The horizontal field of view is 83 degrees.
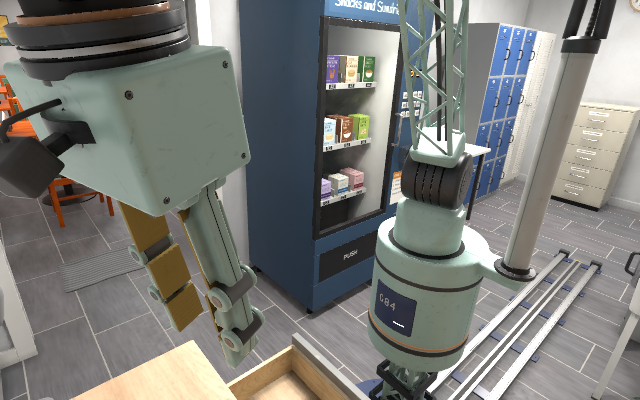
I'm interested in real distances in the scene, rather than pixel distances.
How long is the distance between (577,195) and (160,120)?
15.849 feet

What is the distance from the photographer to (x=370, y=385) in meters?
1.479

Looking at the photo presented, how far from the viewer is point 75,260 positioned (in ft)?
8.726

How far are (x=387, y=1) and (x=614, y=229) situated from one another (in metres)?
3.399

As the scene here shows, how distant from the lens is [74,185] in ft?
13.256

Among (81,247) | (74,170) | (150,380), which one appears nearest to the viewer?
(74,170)

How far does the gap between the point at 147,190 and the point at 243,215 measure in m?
2.345

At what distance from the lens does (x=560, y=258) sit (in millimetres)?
2917

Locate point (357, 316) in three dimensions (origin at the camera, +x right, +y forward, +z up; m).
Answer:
(0.234, 2.241, -0.727)

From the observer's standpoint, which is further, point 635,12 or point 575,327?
point 635,12

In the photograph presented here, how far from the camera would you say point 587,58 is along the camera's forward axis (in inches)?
25.23

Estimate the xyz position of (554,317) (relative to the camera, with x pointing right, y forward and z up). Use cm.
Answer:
(146.8, 224.7, -73.6)

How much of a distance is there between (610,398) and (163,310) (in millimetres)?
2459

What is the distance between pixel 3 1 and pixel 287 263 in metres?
7.830

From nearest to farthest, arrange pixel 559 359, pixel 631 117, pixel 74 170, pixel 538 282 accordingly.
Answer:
pixel 74 170 → pixel 559 359 → pixel 538 282 → pixel 631 117

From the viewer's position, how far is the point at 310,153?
1.816 m

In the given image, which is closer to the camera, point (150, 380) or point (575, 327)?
point (150, 380)

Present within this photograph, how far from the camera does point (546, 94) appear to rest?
14.448 ft

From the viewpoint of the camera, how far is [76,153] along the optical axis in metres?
0.214

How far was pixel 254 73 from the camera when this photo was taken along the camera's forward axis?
2.024 meters

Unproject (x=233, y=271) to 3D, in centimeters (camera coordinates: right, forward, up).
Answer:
(-6.4, 26.5, -5.3)

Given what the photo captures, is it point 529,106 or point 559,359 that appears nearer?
point 559,359

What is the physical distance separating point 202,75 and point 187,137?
0.116 feet
